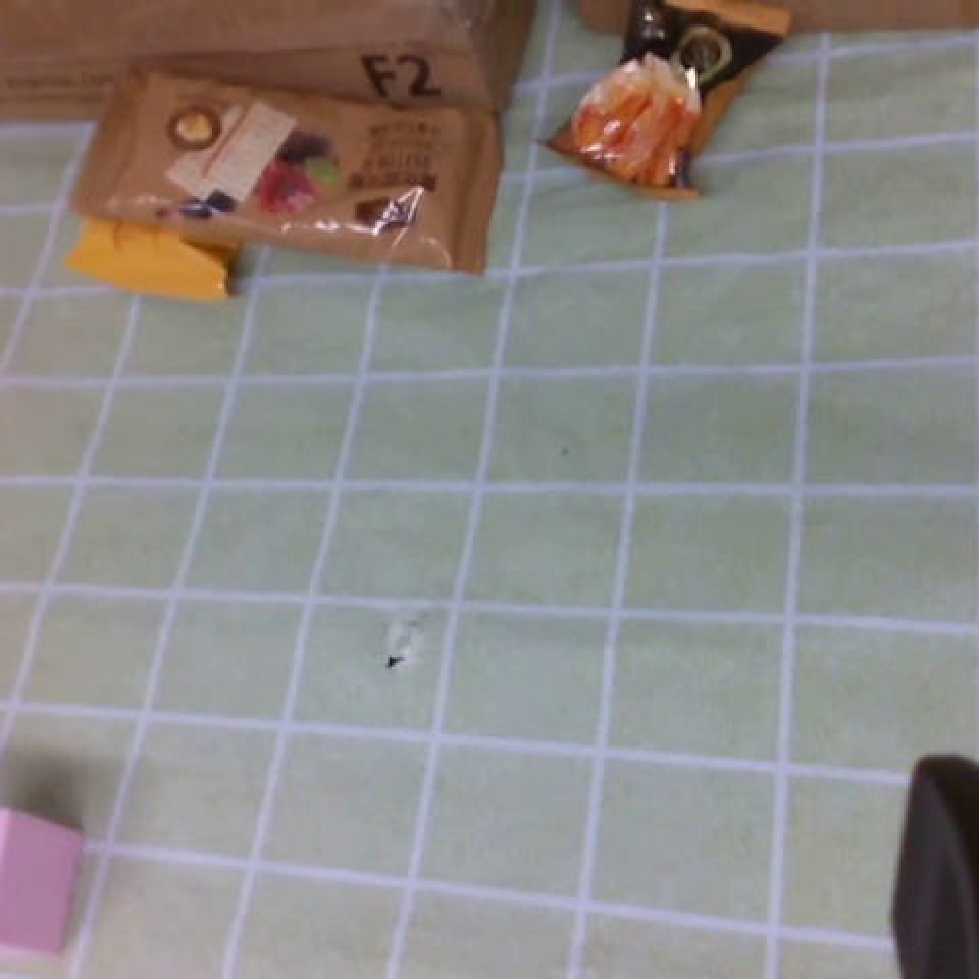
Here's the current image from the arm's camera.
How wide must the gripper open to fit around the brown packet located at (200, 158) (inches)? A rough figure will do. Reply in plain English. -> Just about 2 inches.
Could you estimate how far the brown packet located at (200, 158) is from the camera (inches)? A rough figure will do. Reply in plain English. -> Maybe 17 inches.
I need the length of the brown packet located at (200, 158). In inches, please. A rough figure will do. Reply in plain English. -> I'd say 6 inches.
